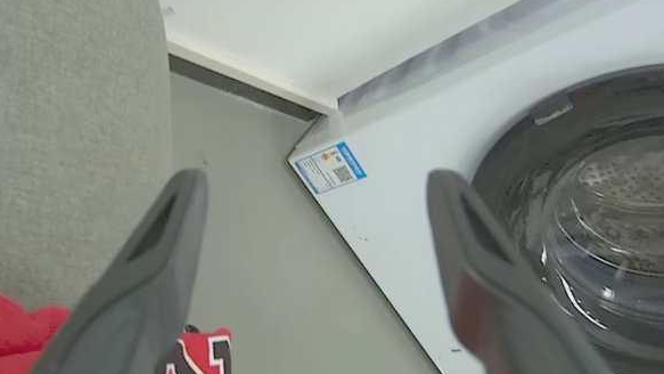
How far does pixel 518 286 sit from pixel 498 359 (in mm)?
10

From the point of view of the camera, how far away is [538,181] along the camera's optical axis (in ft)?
2.17

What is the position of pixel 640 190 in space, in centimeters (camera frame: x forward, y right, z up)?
(65.3, 35.7, -0.4)

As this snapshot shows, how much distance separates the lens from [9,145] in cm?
25.1

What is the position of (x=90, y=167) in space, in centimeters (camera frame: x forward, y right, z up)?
(28.3, -12.6, 1.1)

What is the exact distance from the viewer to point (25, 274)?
240 millimetres

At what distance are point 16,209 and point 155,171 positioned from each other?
8.5 centimetres

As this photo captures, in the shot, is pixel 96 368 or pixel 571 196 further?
pixel 571 196

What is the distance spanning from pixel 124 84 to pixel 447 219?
0.28m

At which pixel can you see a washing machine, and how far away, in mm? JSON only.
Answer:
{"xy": [608, 34], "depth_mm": 535}

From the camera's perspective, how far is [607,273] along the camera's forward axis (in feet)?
2.41

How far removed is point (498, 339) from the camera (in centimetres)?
7.7

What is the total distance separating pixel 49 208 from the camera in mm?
258

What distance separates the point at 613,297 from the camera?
0.74m

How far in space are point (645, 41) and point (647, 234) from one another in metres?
0.27

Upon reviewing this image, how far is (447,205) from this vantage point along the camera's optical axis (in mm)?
96
